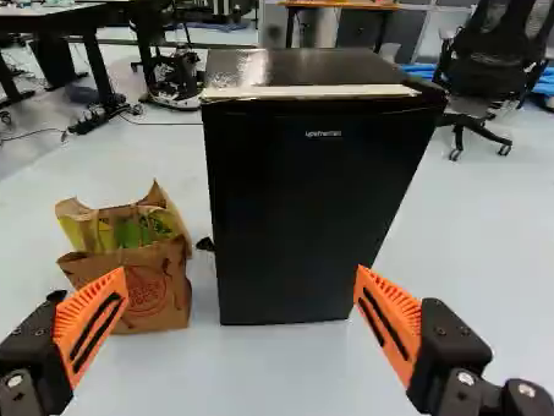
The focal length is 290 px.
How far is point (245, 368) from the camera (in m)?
0.931
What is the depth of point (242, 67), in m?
0.699
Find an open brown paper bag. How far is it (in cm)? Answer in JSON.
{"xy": [141, 279], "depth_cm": 93.1}
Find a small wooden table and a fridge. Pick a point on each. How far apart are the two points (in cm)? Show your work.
Small wooden table: pixel (339, 5), depth: about 251.3 cm
Fridge: pixel (311, 200), depth: about 67.4 cm
Difference in the image plane: about 189.2 cm
Depth difference = 251.3 - 67.4 = 183.9 cm
Straight-line distance = sqrt(difference in the image plane^2 + depth difference^2) = sqrt(189.2^2 + 183.9^2) = 263.8 cm
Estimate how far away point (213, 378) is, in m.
0.909
